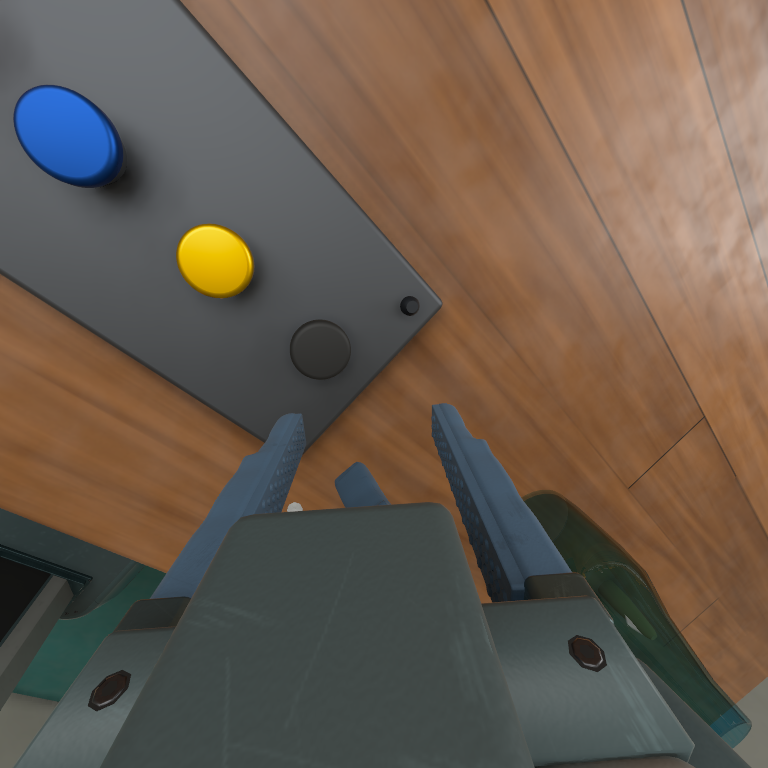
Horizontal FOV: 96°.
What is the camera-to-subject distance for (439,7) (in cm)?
23.8

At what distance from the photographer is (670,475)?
1.600 ft

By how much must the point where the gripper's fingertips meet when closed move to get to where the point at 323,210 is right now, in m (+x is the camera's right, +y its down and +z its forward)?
(-0.036, -0.146, 0.082)

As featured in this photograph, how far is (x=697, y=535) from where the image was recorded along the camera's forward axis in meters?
0.561

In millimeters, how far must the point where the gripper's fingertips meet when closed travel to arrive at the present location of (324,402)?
140

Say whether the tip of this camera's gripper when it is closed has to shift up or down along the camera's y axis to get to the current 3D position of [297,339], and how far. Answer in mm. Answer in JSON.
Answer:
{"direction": "up", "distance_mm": 52}

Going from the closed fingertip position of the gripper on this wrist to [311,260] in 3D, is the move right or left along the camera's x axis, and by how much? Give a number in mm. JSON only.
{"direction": "left", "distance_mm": 47}

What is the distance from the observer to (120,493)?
0.974 ft

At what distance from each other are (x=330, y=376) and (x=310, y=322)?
4.4cm

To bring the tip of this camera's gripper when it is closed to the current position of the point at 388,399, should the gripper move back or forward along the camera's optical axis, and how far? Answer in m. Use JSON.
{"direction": "forward", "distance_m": 0.165}

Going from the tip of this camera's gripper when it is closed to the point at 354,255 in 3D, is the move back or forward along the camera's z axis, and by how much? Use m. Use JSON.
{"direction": "forward", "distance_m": 0.098}

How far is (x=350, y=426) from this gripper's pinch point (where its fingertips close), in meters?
0.167

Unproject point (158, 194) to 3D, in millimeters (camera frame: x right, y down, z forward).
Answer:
(-147, -123, 222)

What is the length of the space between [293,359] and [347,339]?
0.140 feet

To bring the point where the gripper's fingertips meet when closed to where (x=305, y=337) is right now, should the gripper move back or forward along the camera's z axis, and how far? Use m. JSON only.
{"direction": "forward", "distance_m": 0.082}

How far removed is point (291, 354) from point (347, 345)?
0.138 feet

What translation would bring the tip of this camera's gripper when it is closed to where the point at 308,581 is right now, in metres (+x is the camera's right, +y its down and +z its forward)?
(0.000, 0.002, -0.130)

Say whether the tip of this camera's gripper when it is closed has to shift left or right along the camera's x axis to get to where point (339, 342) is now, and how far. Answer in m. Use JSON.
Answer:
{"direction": "left", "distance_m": 0.026}

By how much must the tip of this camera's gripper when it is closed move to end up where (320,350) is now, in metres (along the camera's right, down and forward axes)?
(-0.040, -0.045, 0.088)

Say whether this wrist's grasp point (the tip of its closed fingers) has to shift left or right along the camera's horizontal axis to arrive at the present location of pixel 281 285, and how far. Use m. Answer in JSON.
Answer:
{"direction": "left", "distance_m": 0.070}
